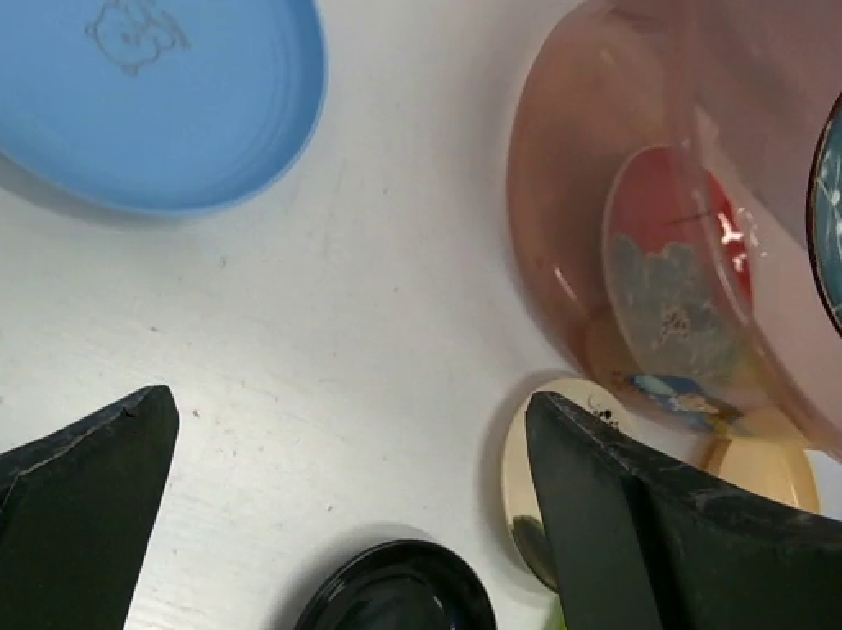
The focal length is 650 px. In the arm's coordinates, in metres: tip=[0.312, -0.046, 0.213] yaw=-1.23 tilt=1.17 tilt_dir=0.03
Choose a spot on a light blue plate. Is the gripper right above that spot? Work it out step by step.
Light blue plate: at (144, 67)
Spot straight below the gripper: (122, 426)
Gap right in the picture ≈ -0.006 m (measured parallel to the ground, though from here the point appears right of the landing spot)
Gap up in the picture ≈ 0.180 m
Picture right, in the arm's axes = (cos(yaw), sin(yaw)) = (cos(-1.23), sin(-1.23)) = (0.334, -0.942)
Picture up, in the arm's axes = (-sin(yaw), cos(yaw)) = (0.942, 0.334)
Move = gap right · picture right + gap up · picture up = -0.006 · (0.334, -0.942) + 0.180 · (0.942, 0.334) = (0.168, 0.066) m
Target = tip + move = (0.312, -0.046) + (0.168, 0.066) = (0.480, 0.020) m
Distance to move = √(0.168² + 0.066²) = 0.180 m
Lined up (within 0.02 m)? 0.180 ≥ 0.02, so no
